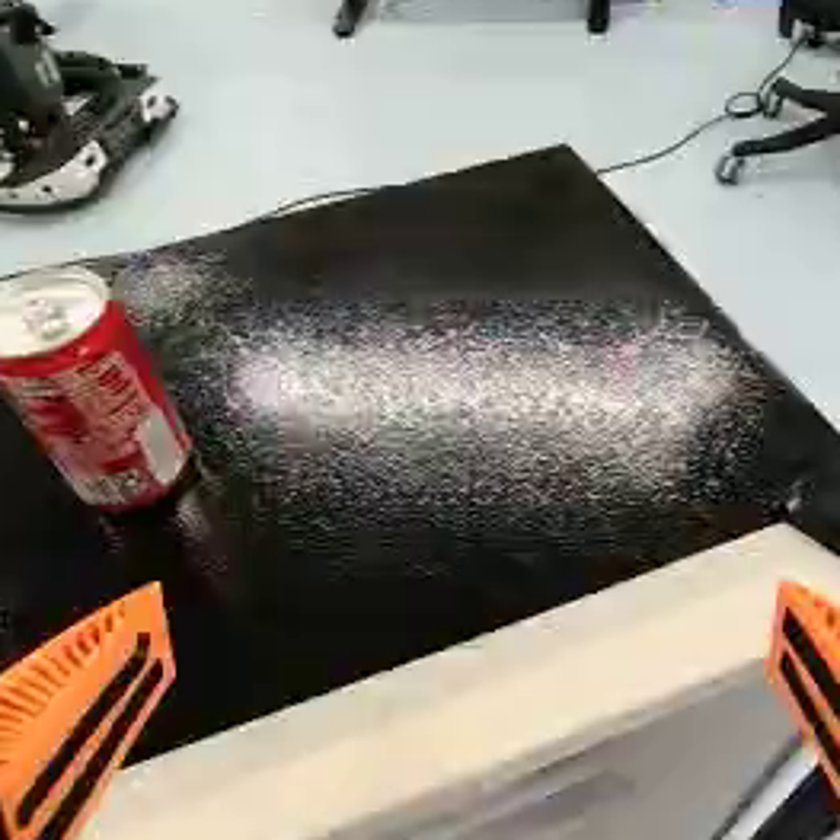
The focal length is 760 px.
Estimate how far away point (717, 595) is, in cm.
31.9
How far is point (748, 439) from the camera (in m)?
0.374
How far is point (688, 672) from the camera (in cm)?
29.8
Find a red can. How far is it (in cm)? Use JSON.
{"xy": [59, 346], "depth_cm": 29.8}
